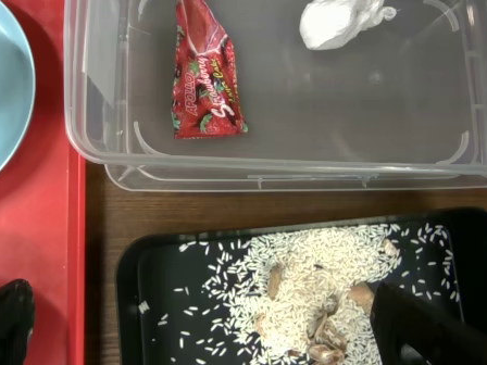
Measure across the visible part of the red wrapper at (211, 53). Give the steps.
Real size ≈ 4.6 cm
Edge pixels: (175, 58), (234, 51)
Size in pixels = √((234 − 175)² + (58 − 51)²) = 59 px
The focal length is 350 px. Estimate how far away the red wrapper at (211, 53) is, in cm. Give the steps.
Distance = focal length × real size / size in pixels = 350 × 4.6 / 59 = 27.3 cm
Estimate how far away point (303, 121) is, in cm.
28.6
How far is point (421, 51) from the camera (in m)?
0.303
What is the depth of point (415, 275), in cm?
27.9
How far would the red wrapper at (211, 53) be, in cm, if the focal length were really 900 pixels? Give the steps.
Distance = focal length × real size / size in pixels = 900 × 4.6 / 59 = 70.2 cm
